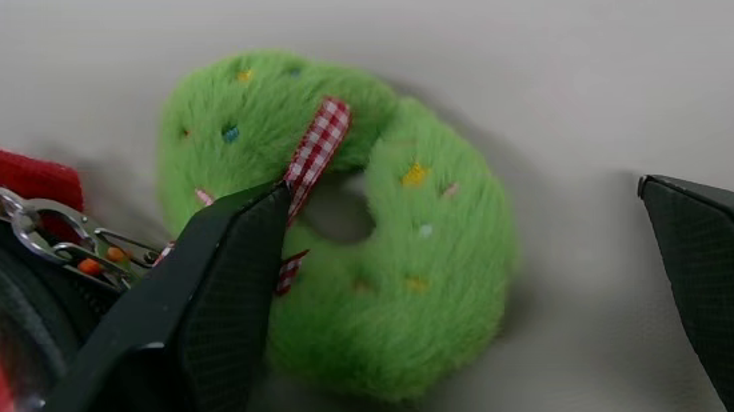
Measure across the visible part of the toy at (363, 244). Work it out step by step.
Actual size ≈ 7.5 cm
Edges: (221, 60), (459, 367)
Size in pixels = √((459 − 221)² + (367 − 60)²) = 388 px
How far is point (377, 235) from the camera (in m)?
0.097
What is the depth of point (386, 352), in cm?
8.4
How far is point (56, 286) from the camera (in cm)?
9.0
